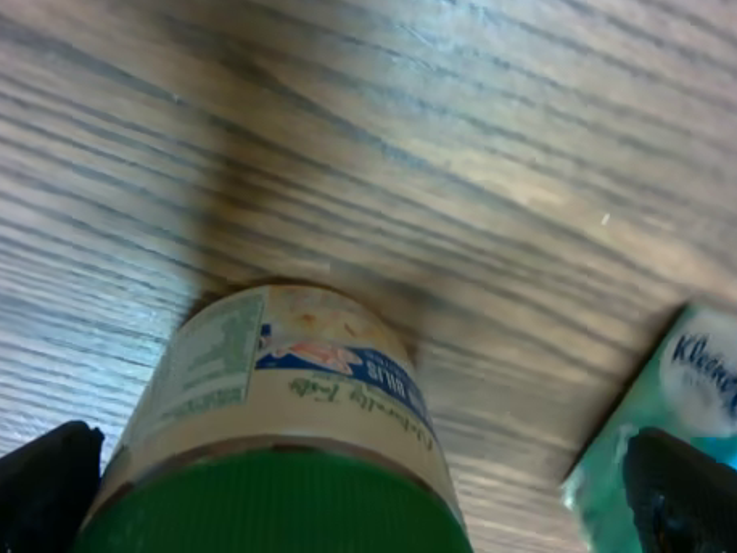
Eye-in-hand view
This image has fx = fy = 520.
(1) Quick one: lateral offset from the jaws to the teal tissue pack located at 736,409? (in millimetres)
Solution: right: 83 mm
(2) For alignment with the green lid located at 279,505, is a rightward move of the end effector required?
Solution: no
(3) How far in front of the end effector tip, along its axis, is the teal tissue pack located at 736,409? (in millimetres)
Solution: 23 mm
